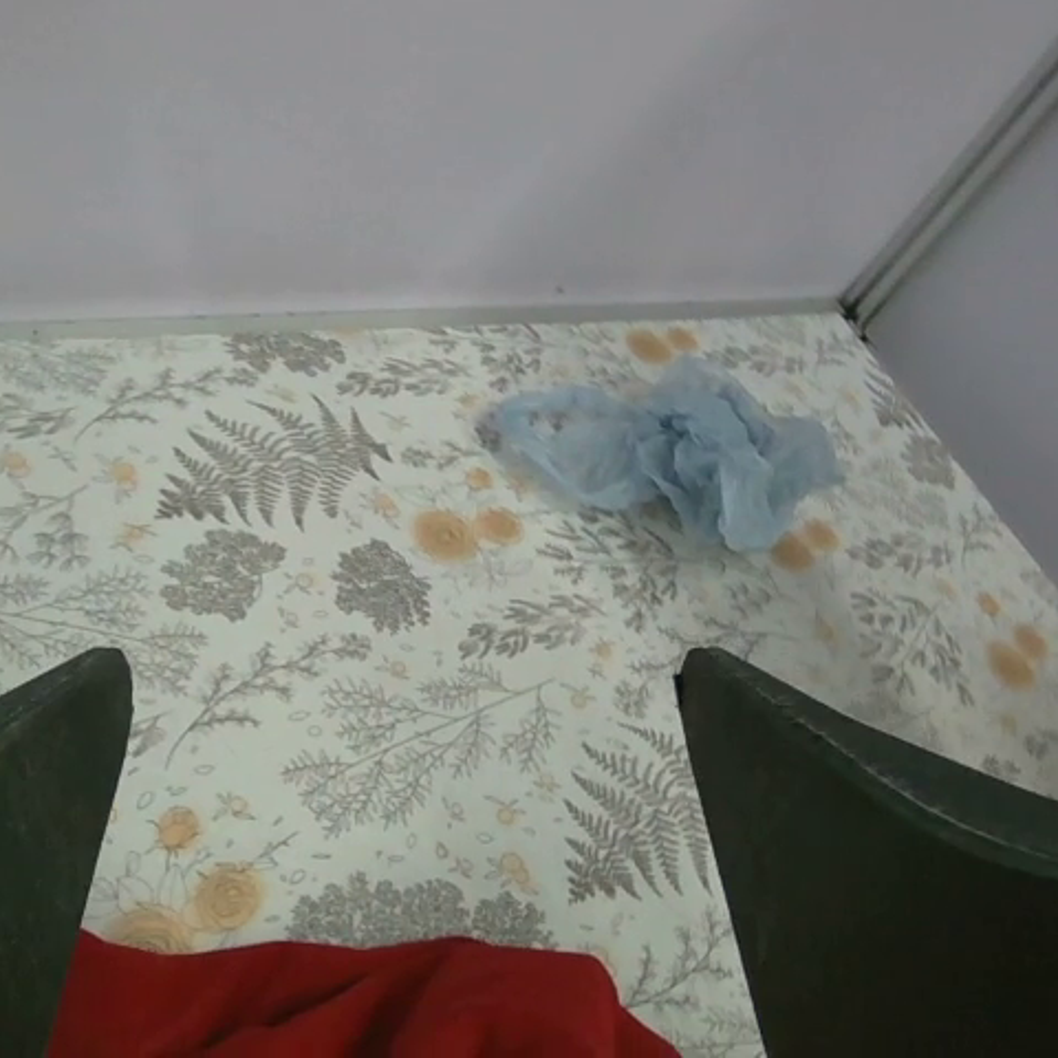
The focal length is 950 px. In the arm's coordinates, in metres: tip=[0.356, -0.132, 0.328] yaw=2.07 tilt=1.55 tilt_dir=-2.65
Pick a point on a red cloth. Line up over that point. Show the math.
Red cloth: at (435, 997)
Spot straight below the gripper: (190, 1043)
Offset right in the image ≈ 0.090 m
Offset up in the image ≈ 0.014 m
Image right, in the arm's axes = (cos(yaw), sin(yaw)) = (cos(2.07), sin(2.07)) = (-0.479, 0.878)
Image up, in the arm's axes = (-sin(yaw), cos(yaw)) = (-0.878, -0.479)
Move = offset right · image right + offset up · image up = 0.090 · (-0.479, 0.878) + 0.014 · (-0.878, -0.479) = (-0.055, 0.072) m
Goal = tip + move = (0.356, -0.132) + (-0.055, 0.072) = (0.301, -0.060) m
Length of the move = √((-0.055)² + 0.072²) = 0.091 m
Lined up before the move (within 0.02 m)? 0.091 ≥ 0.02, so no
